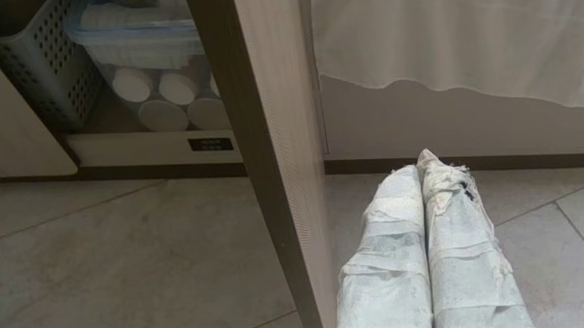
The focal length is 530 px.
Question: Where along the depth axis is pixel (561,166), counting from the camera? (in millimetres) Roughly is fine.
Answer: 910

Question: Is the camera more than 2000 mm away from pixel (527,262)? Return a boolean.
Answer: False

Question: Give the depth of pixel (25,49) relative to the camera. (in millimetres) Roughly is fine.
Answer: 869

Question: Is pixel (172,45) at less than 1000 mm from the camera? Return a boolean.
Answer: True

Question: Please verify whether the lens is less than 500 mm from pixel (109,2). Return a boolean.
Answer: False

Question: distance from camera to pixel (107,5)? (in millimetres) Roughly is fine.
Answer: 852

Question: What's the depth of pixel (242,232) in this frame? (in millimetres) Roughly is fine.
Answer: 926

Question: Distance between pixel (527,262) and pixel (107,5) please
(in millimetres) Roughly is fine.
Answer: 765

